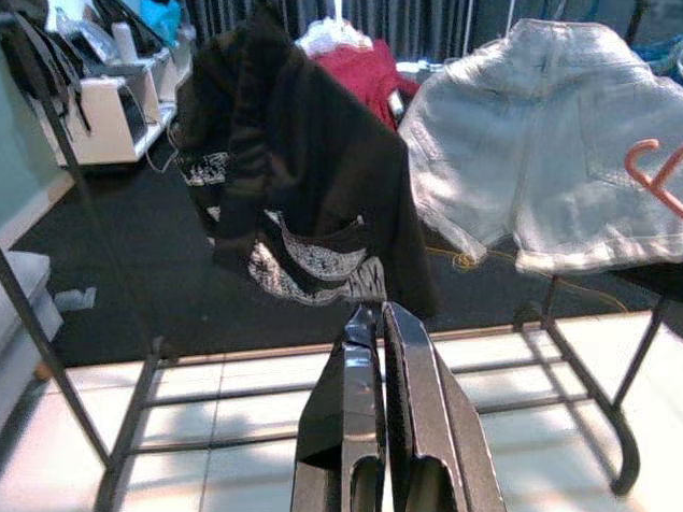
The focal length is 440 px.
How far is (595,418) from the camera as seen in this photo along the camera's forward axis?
96.8 cm

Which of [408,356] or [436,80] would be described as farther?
[436,80]

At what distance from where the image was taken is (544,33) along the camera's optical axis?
0.461 metres

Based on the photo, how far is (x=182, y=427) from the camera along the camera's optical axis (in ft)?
3.334

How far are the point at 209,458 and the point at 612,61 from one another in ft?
3.243

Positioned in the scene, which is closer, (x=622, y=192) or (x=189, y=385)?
(x=622, y=192)

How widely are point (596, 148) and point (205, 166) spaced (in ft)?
1.488

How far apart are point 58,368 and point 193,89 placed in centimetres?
48.3

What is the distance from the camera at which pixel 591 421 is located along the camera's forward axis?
3.174 ft

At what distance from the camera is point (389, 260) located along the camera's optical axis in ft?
1.647

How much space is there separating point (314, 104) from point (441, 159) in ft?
0.740

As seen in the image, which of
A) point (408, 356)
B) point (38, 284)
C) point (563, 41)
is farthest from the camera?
point (38, 284)

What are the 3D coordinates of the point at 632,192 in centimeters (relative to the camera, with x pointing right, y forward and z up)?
(31.7, 47.3, 7.0)

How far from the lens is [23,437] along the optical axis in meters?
0.998

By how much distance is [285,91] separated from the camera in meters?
0.427

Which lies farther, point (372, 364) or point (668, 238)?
point (668, 238)

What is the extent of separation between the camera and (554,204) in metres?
0.524

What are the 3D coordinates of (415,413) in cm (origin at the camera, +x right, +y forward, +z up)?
(1.2, 7.0, -2.5)

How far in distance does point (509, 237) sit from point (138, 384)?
0.843 metres

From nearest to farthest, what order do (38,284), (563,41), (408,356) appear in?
(408,356), (563,41), (38,284)

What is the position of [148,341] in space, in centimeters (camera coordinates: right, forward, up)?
(-45.5, 103.7, -20.2)

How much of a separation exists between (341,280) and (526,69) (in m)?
0.314

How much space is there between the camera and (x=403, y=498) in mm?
68
